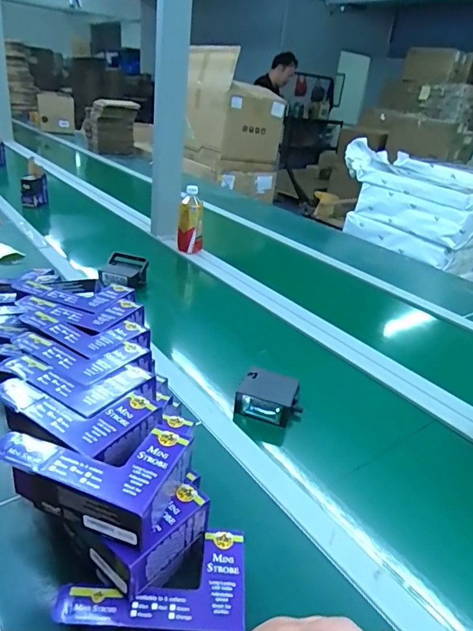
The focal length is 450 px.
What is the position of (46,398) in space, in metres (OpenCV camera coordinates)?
(-0.198, 0.087, 0.467)

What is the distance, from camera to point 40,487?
38.2 cm

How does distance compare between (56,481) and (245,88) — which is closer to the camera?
(56,481)

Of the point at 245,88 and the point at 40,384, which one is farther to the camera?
the point at 245,88

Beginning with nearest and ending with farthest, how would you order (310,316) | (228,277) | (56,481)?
(56,481) → (310,316) → (228,277)

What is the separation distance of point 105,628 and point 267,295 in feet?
2.911

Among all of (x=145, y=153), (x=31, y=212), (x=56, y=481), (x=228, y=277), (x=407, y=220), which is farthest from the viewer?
(x=145, y=153)

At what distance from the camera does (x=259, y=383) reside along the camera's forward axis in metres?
0.715

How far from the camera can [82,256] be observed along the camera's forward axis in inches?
55.30

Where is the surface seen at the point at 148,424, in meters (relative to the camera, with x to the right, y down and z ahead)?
(-0.090, 0.111, 0.456)

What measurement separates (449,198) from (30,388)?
1.728 metres

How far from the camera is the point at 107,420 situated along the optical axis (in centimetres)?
43.9

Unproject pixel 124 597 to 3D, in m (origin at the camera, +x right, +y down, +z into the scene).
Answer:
(-0.095, 0.240, 0.380)

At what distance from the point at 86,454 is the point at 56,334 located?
0.222 metres

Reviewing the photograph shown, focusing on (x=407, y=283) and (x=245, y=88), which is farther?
(x=245, y=88)

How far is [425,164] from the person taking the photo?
2.117 metres

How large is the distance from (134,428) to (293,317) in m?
0.710

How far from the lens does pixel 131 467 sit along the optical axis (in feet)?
1.278

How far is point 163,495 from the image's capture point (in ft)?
1.359

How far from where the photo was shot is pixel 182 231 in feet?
4.175

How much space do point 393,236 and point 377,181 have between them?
25.5 centimetres

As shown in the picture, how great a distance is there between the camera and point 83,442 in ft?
1.365

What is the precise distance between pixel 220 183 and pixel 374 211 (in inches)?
29.64
